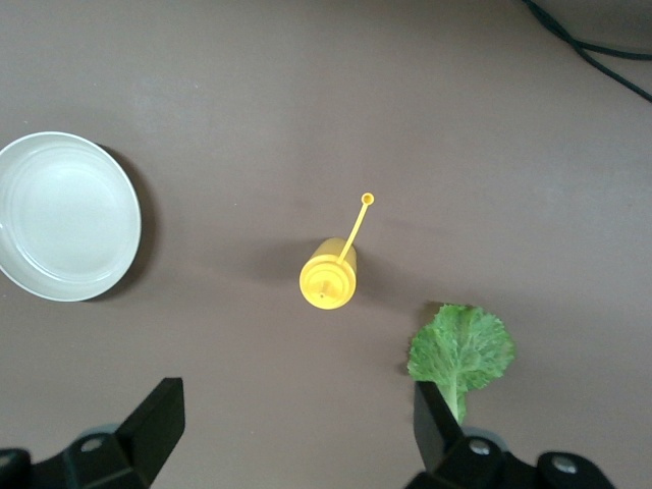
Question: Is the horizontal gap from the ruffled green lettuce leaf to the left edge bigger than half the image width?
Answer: Yes.

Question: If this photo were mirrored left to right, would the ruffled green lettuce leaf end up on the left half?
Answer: Yes.

